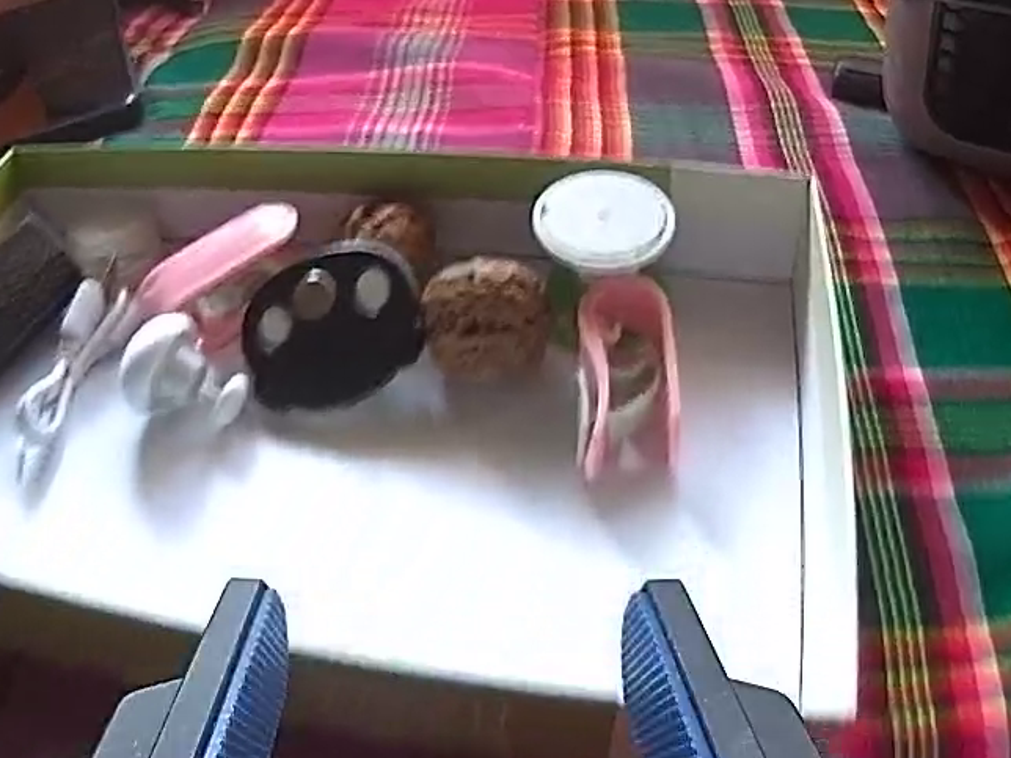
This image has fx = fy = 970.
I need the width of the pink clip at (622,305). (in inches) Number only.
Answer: 0.9
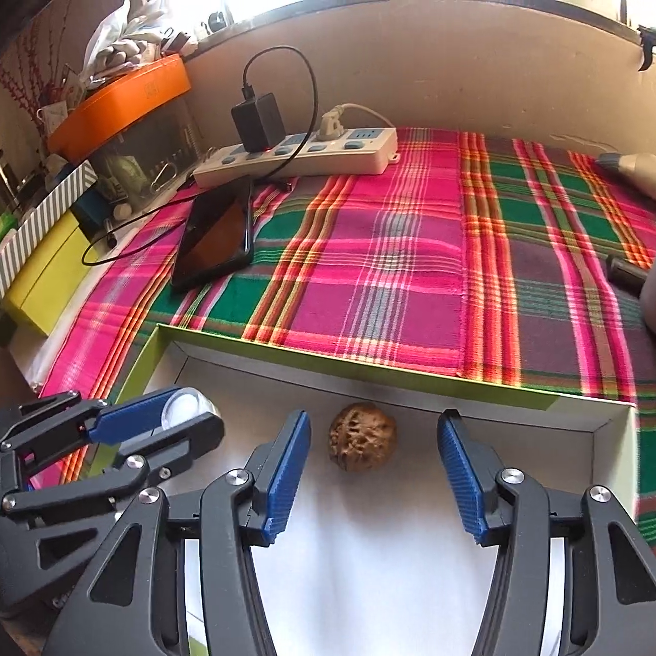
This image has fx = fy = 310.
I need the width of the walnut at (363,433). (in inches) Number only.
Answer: 1.0
